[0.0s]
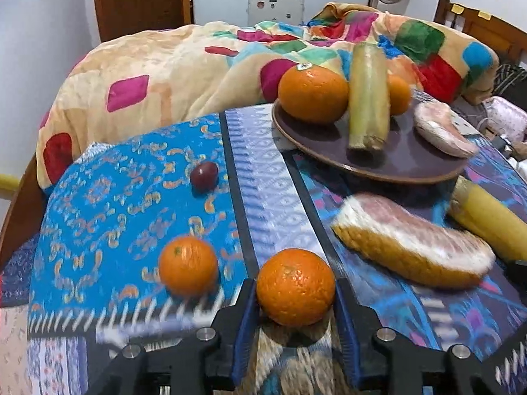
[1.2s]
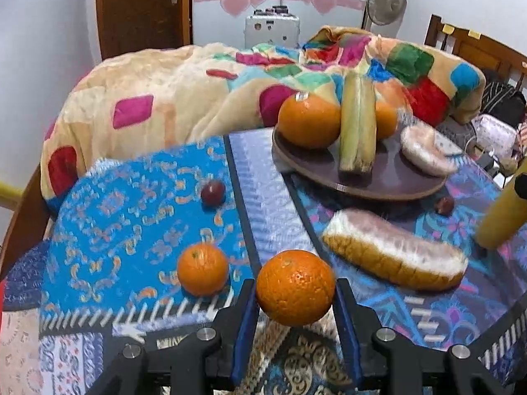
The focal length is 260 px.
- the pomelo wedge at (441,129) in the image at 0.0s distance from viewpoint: 8 in
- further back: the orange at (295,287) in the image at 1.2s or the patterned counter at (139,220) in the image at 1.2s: the patterned counter
